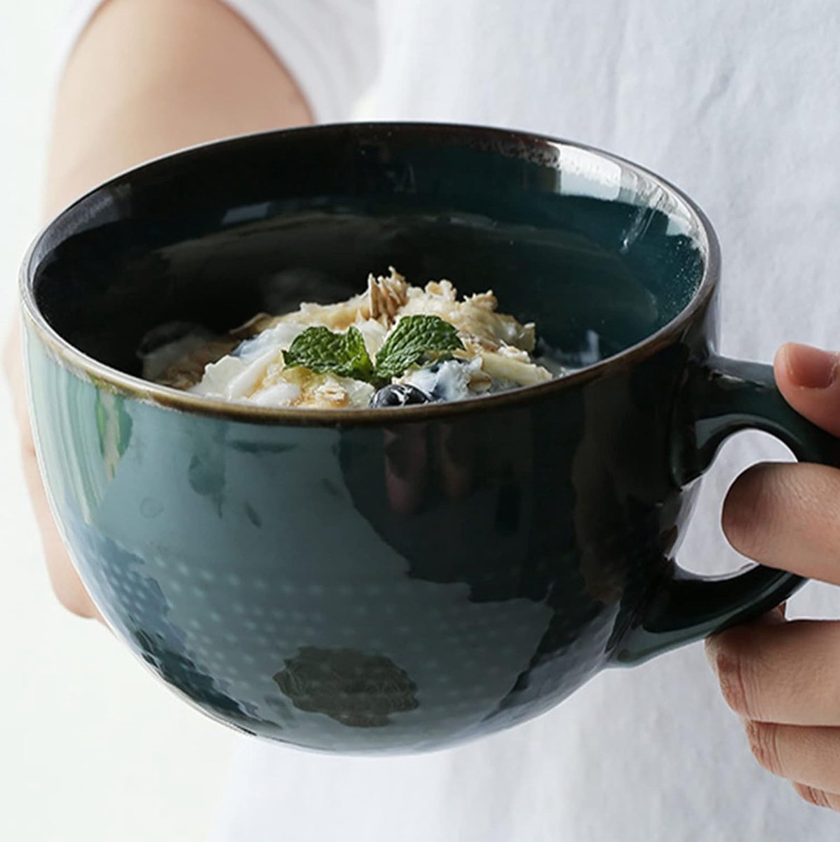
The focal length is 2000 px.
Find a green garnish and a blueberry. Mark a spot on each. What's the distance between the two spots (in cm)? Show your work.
Green garnish: at (357, 356), depth ≈ 42.4 cm
Blueberry: at (399, 396), depth ≈ 40.1 cm
Difference in the image plane ≈ 1.3 cm
Depth difference = 42.4 - 40.1 = 2.3 cm
Total distance = √(difference in the image plane² + depth difference²) = √(1.3² + 2.3²) = 2.6 cm
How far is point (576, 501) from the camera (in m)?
0.361
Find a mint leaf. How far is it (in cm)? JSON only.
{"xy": [414, 344], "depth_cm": 42.1}
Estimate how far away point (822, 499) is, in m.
0.372
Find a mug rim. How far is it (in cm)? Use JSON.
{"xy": [367, 414], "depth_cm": 33.9}
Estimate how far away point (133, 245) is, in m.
0.450
